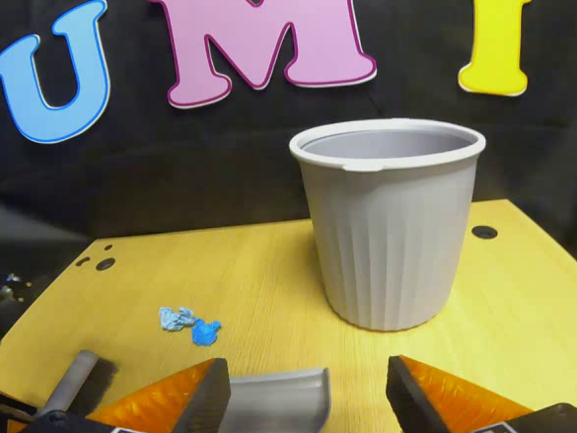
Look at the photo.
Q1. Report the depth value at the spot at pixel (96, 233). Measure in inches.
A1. 28.1in

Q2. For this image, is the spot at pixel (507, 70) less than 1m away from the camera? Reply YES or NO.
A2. YES

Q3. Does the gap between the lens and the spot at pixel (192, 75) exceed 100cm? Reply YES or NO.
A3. NO

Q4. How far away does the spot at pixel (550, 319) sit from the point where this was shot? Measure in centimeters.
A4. 28.5cm

